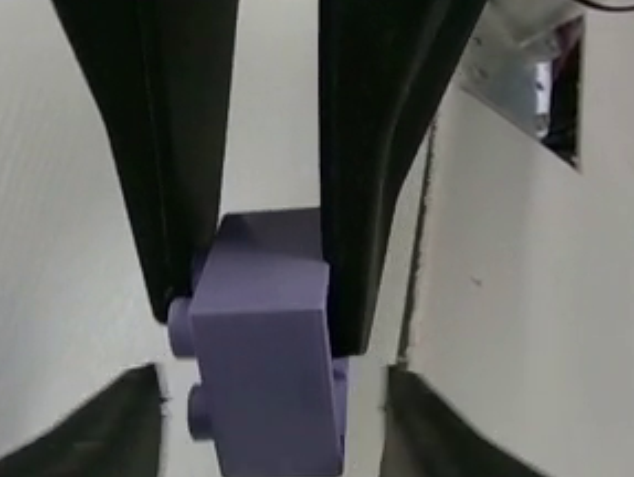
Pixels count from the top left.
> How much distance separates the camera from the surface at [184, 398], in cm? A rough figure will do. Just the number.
36
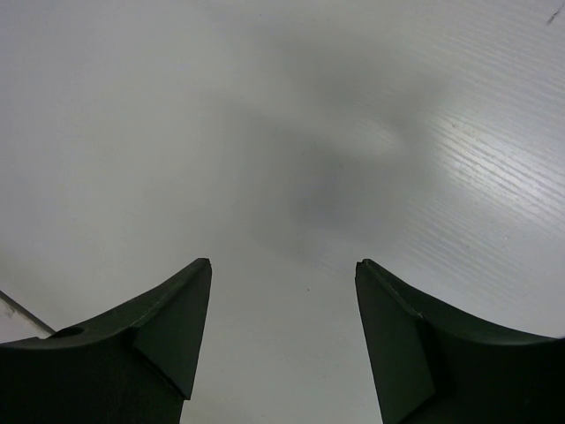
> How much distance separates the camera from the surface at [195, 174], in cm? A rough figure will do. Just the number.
30
